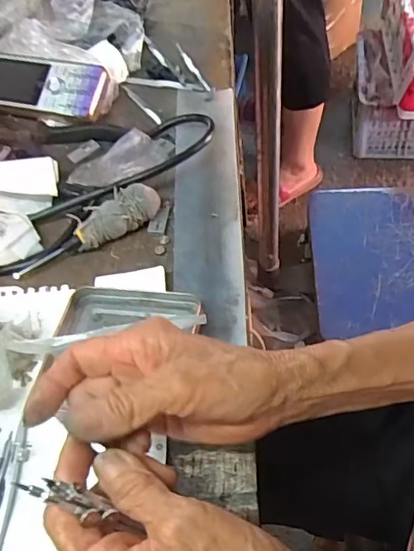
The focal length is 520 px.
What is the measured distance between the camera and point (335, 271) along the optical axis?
3.442 feet

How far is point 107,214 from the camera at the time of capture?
1.354 feet

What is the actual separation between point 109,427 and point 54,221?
24.7 cm

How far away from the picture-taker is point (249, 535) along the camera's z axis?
0.199 m

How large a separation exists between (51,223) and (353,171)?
1.143 meters

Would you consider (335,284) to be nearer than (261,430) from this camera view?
No

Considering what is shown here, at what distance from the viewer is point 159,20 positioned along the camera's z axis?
634mm

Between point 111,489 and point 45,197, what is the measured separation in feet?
0.943

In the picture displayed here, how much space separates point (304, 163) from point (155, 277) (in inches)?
40.65

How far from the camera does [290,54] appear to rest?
1.084 metres

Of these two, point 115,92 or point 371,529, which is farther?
point 115,92

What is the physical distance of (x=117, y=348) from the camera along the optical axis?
0.258 metres

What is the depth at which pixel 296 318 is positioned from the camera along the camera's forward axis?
3.590 feet

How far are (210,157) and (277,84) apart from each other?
38.9 centimetres

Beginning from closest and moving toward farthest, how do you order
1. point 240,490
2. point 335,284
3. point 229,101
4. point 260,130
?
point 240,490, point 229,101, point 260,130, point 335,284

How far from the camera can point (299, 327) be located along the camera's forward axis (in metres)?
1.092

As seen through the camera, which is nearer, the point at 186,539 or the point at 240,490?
the point at 186,539

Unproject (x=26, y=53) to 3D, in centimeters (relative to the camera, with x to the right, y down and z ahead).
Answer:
(-16.8, -20.6, 54.5)

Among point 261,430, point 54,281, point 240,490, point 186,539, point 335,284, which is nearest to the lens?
point 186,539

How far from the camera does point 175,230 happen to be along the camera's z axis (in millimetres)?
423

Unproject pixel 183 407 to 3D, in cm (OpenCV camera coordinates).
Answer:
(-1.1, 6.1, 23.5)

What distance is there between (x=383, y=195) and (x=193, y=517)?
1.093 meters

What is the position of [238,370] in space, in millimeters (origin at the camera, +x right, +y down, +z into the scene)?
(15, 45, 240)
